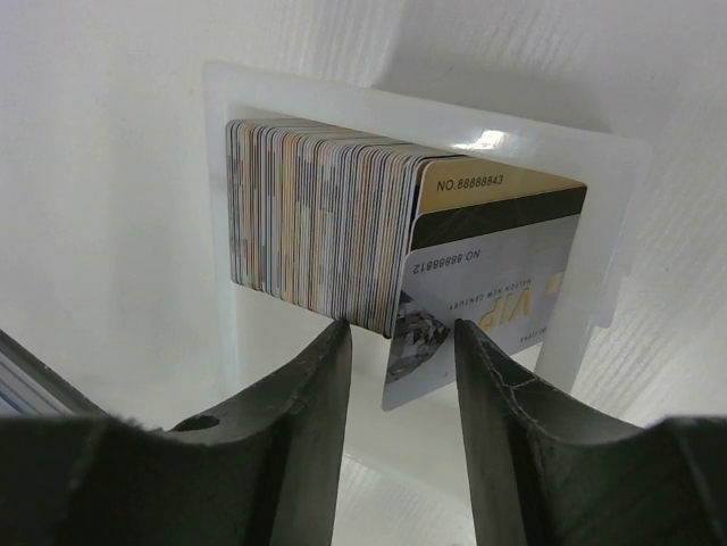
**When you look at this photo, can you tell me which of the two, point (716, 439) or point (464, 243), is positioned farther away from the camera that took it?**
Point (464, 243) sits farther back.

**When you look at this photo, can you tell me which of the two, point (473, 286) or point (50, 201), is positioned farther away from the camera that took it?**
Point (50, 201) sits farther back.

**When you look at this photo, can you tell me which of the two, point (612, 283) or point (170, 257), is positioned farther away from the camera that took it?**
Point (170, 257) sits farther back.

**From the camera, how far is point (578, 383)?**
20.0cm.

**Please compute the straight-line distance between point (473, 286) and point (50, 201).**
I'd say 32.8cm.

